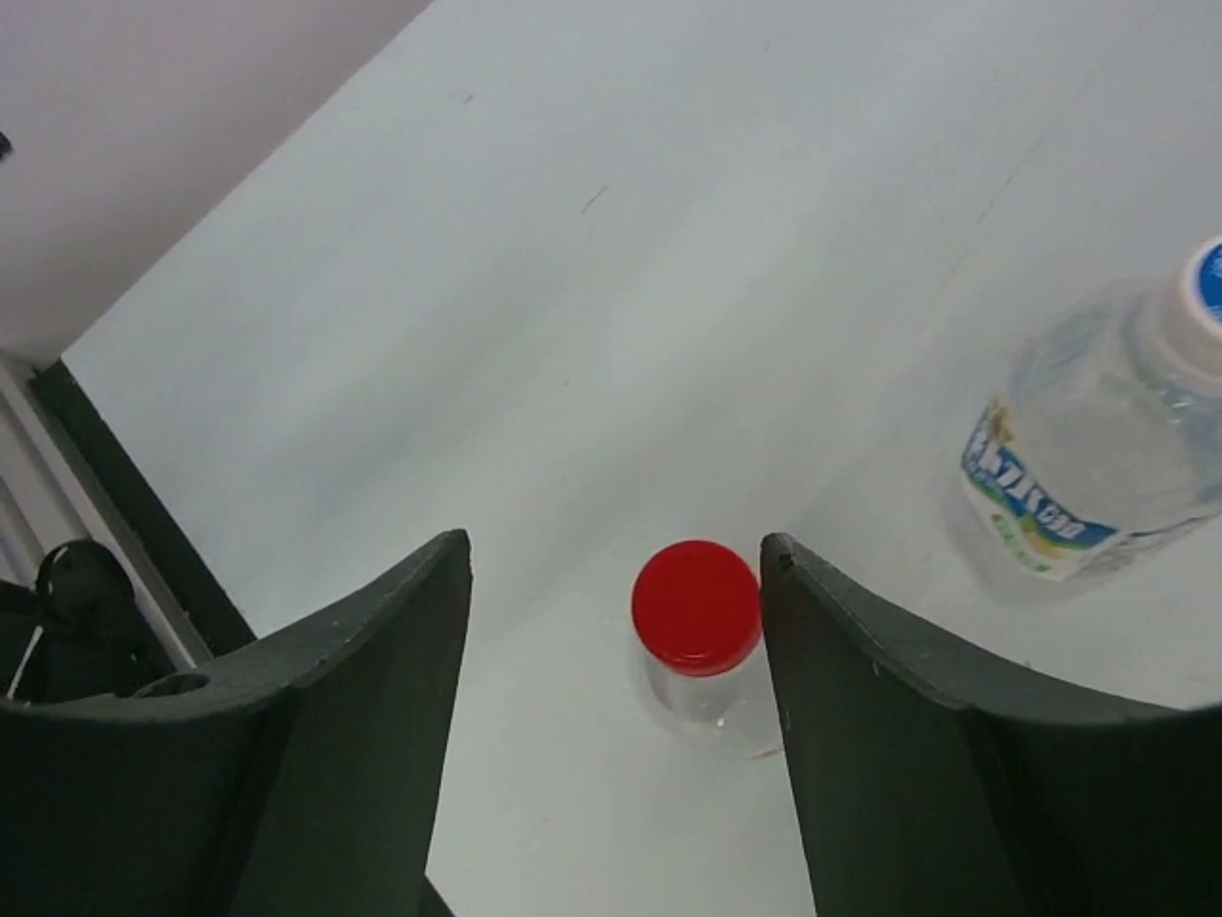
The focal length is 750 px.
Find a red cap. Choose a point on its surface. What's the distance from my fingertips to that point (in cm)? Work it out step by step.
Where the fingertips would meet: at (613, 547), depth: about 14.9 cm
Red cap: at (697, 591), depth: about 17.5 cm
Forward = object depth - fingertip depth = 17.5 - 14.9 = 2.6 cm
Right of the fingertips: about 2.0 cm
Down from the fingertips: about 1.3 cm
Total distance = sqrt(forward^2 + right^2 + down^2) = sqrt(2.6^2 + 2.0^2 + 1.3^2) = 3.5 cm
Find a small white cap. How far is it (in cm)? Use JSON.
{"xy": [1186, 323], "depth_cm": 15.4}
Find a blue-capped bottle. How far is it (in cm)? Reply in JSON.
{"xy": [1093, 457], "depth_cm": 18.9}
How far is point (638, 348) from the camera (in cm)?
40.4
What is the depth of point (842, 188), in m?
0.409
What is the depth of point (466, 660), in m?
0.365
